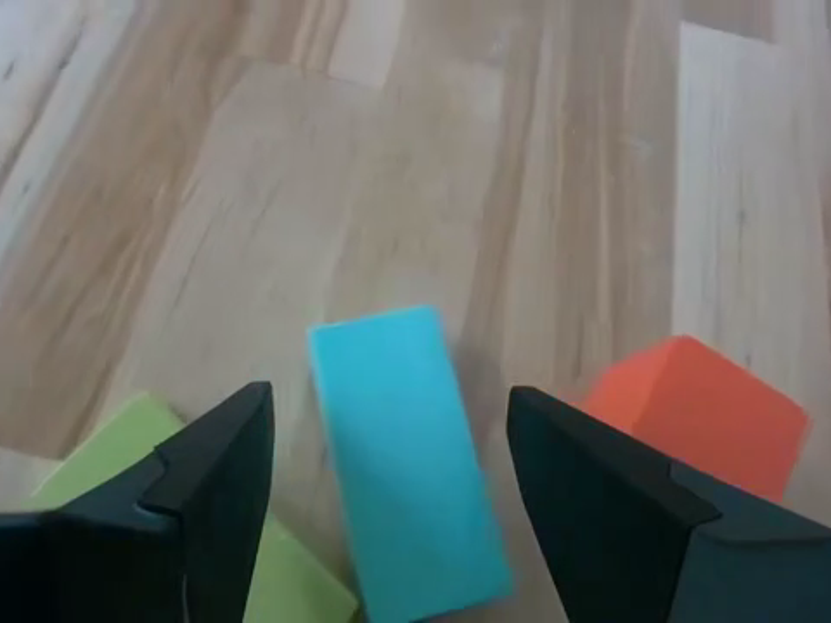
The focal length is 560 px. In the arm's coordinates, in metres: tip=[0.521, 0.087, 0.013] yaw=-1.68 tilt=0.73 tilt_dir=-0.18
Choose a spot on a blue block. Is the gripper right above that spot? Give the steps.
Blue block: pixel (416, 504)
Where the gripper would land: (403, 421)
Offset right in the picture ≈ 0.002 m
Offset up in the picture ≈ -0.017 m
Picture right, in the arm's axes = (cos(yaw), sin(yaw)) = (cos(-1.68), sin(-1.68)) = (-0.109, -0.994)
Picture up, in the arm's axes = (-sin(yaw), cos(yaw)) = (0.994, -0.109)
Move = offset right × picture right + offset up × picture up = 0.002 × (-0.109, -0.994) + (-0.017) × (0.994, -0.109) = (-0.017, 0.000) m
Target = tip + move = (0.521, 0.087) + (-0.017, 0.000) = (0.504, 0.087) m
Distance to move = √((-0.017)² + 0.000²) = 0.017 m
Lined up (within 0.02 m)? 0.017 < 0.02, so yes
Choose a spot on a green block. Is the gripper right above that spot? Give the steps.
Green block: pixel (296, 594)
Where the gripper would land: (403, 421)
Offset right in the picture ≈ -0.021 m
Offset up in the picture ≈ -0.034 m
Picture right, in the arm's axes = (cos(yaw), sin(yaw)) = (cos(-1.68), sin(-1.68)) = (-0.109, -0.994)
Picture up, in the arm's axes = (-sin(yaw), cos(yaw)) = (0.994, -0.109)
Move = offset right × picture right + offset up × picture up = -0.021 × (-0.109, -0.994) + (-0.034) × (0.994, -0.109) = (-0.032, 0.025) m
Target = tip + move = (0.521, 0.087) + (-0.032, 0.025) = (0.489, 0.112) m
Distance to move = √((-0.032)² + 0.025²) = 0.041 m
Lined up (within 0.02 m)? 0.041 ≥ 0.02, so no
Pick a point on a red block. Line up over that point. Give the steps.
Red block: pixel (686, 400)
Where the gripper would land: (403, 421)
Offset right in the picture ≈ 0.052 m
Offset up in the picture ≈ 0.002 m
Picture right, in the arm's axes = (cos(yaw), sin(yaw)) = (cos(-1.68), sin(-1.68)) = (-0.109, -0.994)
Picture up, in the arm's axes = (-sin(yaw), cos(yaw)) = (0.994, -0.109)
Move = offset right × picture right + offset up × picture up = 0.052 × (-0.109, -0.994) + 0.002 × (0.994, -0.109) = (-0.004, -0.052) m
Target = tip + move = (0.521, 0.087) + (-0.004, -0.052) = (0.517, 0.035) m
Distance to move = √((-0.004)² + (-0.052)²) = 0.052 m
Lined up to begin with (within 0.02 m)? 0.052 ≥ 0.02, so no
